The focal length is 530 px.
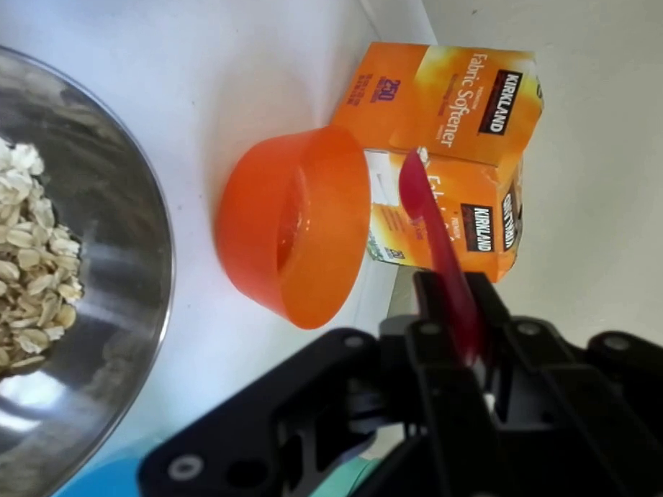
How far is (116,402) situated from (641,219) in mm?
570

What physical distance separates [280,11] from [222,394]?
232mm

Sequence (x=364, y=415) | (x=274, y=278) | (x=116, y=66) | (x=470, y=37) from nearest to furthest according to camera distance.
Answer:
1. (x=364, y=415)
2. (x=116, y=66)
3. (x=274, y=278)
4. (x=470, y=37)

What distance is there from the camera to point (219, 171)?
0.29 meters

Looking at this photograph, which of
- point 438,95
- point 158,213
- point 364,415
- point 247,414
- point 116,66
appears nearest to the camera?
point 247,414

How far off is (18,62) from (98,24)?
0.10m

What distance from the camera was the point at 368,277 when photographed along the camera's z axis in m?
0.52

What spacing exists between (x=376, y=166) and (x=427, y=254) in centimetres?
13.3

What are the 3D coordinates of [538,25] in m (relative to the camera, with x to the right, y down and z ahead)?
(0.257, -0.277, 0.649)

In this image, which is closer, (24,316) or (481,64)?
(24,316)

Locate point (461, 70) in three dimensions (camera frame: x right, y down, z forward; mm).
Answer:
(91, -125, 367)

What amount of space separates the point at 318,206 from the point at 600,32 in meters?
0.47

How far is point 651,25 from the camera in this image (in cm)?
58.9

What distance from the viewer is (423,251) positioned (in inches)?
18.49

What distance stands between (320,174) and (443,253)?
189mm

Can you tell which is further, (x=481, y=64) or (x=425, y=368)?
(x=481, y=64)

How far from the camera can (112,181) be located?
0.512 ft

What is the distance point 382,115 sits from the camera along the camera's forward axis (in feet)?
1.21

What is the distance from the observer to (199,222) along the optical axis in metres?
0.28

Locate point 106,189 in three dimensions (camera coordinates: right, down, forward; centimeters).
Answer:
(-6.7, -1.8, 15.9)

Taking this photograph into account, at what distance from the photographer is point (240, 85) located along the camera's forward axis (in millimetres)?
290

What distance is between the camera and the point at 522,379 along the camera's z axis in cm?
11.1

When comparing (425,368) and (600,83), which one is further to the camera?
(600,83)
